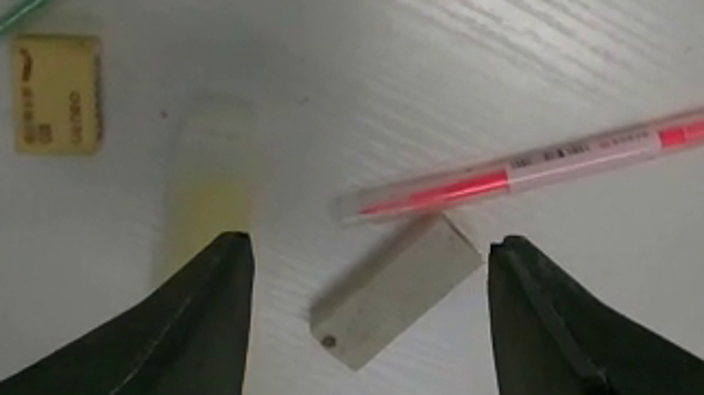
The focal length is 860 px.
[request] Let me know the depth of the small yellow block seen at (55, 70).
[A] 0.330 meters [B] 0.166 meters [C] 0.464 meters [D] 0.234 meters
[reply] D
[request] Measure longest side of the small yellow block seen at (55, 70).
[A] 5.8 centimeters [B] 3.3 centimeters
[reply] B
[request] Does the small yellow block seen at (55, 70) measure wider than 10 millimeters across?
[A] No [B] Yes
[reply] B
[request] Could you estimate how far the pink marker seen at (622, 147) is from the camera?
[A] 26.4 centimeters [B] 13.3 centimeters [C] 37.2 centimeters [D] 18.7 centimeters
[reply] A
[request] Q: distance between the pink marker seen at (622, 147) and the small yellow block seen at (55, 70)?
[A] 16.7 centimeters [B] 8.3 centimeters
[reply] A
